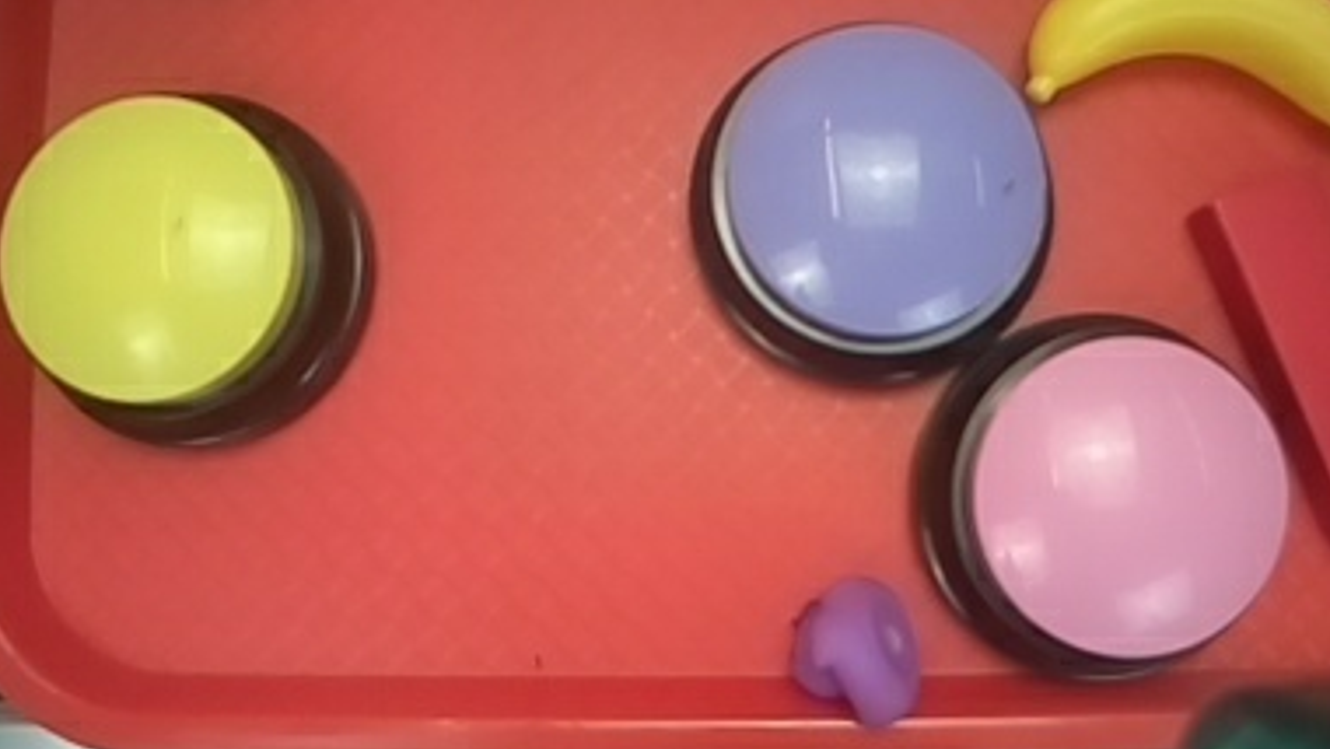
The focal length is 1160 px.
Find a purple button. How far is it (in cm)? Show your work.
Position in the image: (876, 187)
Edge pixels: (705, 197), (1051, 197)
Size in the image = 1051 - 705 = 346 px
Physical size: about 7.8 cm
Depth = focal length * physical size / size in the image = 1160 * 7.8 / 346 = 26.2 cm
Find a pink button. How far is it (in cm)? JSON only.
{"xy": [1125, 498], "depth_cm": 25.3}
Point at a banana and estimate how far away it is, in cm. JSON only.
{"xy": [1212, 26], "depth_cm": 27.0}
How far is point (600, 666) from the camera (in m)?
0.283
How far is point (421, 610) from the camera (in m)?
0.282
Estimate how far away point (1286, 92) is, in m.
0.281
